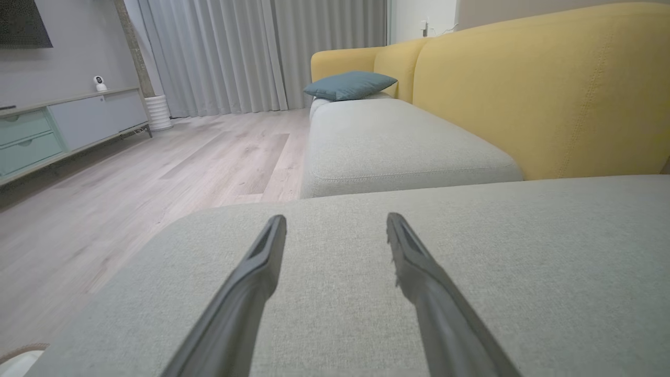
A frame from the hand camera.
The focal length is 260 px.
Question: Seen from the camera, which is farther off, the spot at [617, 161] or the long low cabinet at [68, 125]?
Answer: long low cabinet at [68, 125]

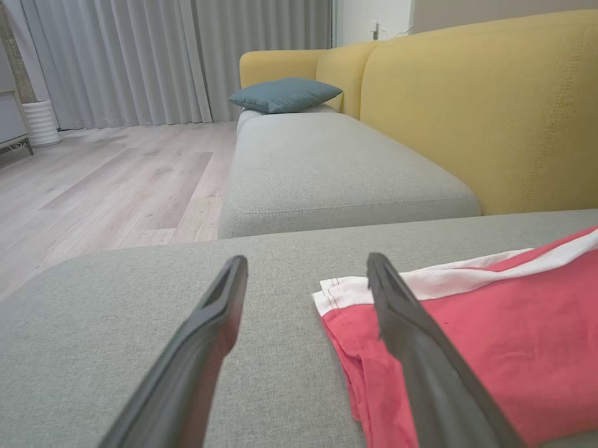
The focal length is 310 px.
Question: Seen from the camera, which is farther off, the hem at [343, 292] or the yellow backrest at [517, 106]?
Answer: yellow backrest

